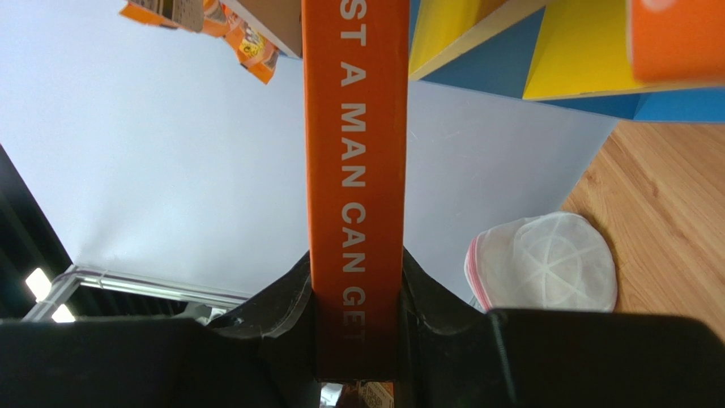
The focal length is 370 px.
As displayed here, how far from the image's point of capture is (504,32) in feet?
1.273

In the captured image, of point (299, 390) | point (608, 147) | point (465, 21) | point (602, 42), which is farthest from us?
point (608, 147)

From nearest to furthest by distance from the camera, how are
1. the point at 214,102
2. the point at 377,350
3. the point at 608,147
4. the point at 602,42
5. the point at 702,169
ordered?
the point at 377,350
the point at 602,42
the point at 702,169
the point at 608,147
the point at 214,102

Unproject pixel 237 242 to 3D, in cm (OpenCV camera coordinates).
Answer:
(-24.7, 8.1, 75.0)

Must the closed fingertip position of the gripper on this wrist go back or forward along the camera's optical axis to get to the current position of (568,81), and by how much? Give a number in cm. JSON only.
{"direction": "forward", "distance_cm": 17.0}

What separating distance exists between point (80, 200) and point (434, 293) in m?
0.842

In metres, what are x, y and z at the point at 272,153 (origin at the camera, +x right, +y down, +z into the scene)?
(-0.140, -0.080, 0.599)

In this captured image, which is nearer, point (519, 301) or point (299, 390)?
point (299, 390)

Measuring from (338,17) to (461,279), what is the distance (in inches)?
29.24

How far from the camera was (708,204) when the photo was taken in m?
0.324

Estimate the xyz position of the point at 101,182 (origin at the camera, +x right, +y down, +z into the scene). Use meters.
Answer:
(-0.478, -0.037, 0.674)

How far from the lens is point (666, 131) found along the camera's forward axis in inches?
14.95

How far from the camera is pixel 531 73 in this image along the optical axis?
15.61 inches

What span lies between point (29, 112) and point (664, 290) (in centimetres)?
89.2

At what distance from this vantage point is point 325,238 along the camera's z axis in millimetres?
95

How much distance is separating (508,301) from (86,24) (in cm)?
67.4

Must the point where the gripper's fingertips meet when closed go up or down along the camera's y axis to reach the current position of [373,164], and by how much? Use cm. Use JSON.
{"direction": "up", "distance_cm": 2.7}

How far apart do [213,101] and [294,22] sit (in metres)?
0.261

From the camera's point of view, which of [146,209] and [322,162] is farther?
[146,209]

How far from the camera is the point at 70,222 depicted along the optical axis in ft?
2.495

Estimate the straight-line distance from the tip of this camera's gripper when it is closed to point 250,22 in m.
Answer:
0.181

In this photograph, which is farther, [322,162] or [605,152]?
[605,152]

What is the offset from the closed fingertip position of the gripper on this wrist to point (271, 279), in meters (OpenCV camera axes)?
(-0.194, 0.155, 0.674)

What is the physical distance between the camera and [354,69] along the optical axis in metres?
0.085

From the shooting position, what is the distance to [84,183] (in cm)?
68.0

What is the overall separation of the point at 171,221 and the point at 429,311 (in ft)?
2.497

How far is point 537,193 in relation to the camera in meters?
0.597
